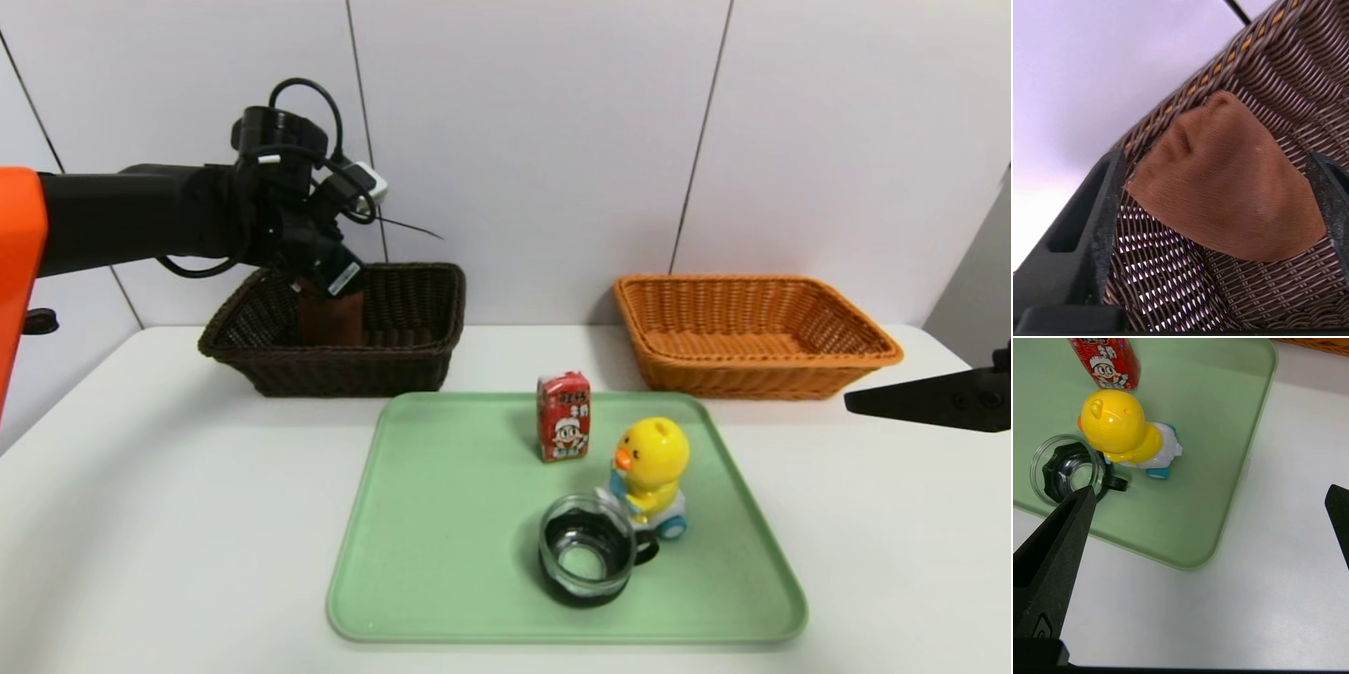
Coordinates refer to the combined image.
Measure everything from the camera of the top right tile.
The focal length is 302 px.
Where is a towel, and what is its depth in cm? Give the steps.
Pixel: (1223, 196)
Edge pixels: (1188, 238), (1279, 147)
Size in pixels = sqrt((1279 - 1188)**2 + (238 - 147)**2) = 129 px
Physical size ~ 7.1 cm
Depth = focal length * physical size / size in pixels = 302 * 7.1 / 129 = 16.6 cm
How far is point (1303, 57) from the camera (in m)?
0.182
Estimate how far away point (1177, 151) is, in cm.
15.7
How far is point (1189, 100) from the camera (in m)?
0.185
